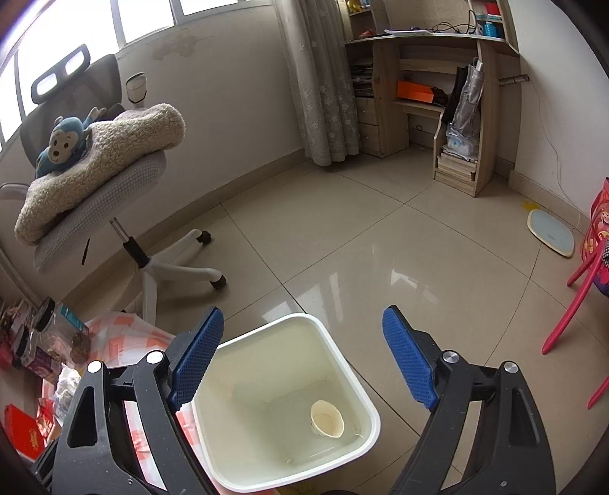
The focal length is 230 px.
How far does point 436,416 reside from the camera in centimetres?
4.5

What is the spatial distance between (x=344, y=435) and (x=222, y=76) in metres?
1.465

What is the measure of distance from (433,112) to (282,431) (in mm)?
1426

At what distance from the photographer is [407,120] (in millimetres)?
1202

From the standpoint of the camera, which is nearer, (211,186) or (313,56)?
(313,56)

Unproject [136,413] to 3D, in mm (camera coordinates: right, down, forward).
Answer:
(-278, 271, 238)

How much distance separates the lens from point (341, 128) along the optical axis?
110.2 cm

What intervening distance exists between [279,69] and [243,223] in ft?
2.950

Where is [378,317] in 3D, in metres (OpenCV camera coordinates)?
(0.199, 0.183, 0.591)

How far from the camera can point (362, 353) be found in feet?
1.739

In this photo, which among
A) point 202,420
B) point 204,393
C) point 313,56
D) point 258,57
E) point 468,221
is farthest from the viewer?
point 258,57

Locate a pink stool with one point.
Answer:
(580, 299)

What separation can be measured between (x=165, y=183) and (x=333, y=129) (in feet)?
3.029

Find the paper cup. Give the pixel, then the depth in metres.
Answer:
(327, 419), 0.355 metres

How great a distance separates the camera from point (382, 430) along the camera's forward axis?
382 millimetres

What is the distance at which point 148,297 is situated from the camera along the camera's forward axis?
0.664 meters

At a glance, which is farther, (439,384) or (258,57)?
(258,57)

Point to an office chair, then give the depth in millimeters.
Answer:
[113,198], 375 millimeters

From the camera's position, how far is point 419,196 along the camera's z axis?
0.923 meters

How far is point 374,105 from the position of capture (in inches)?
40.78
